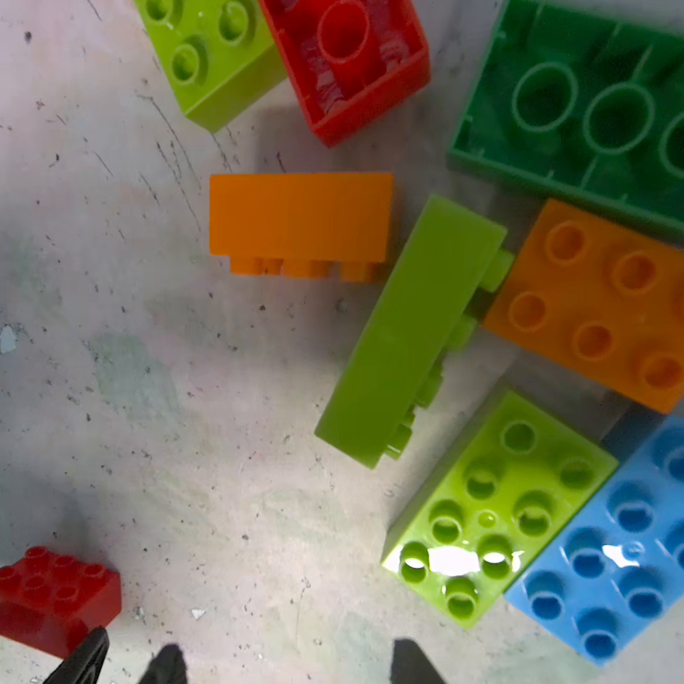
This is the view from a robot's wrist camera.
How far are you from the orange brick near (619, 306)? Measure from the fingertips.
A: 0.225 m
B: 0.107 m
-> B
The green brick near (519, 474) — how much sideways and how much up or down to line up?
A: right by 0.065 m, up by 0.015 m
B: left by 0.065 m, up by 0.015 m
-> A
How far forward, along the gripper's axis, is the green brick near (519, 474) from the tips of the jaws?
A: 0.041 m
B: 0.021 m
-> A
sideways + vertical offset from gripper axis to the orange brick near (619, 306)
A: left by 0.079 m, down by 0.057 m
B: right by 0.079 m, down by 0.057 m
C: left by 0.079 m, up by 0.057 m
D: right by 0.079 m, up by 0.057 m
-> D
